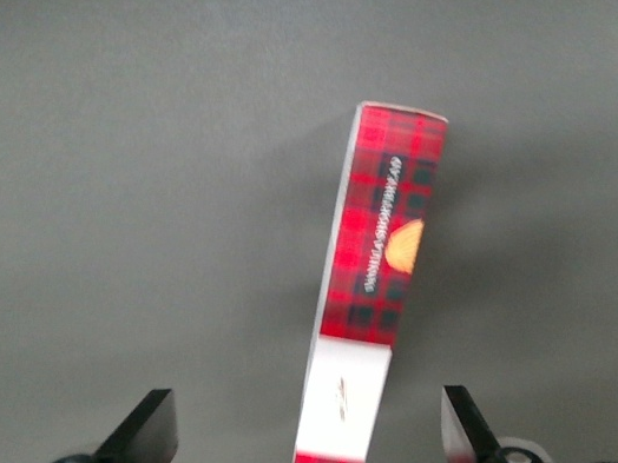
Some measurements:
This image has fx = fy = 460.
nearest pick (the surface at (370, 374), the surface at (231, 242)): the surface at (370, 374)
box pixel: (372, 262)
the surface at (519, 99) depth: 295 mm
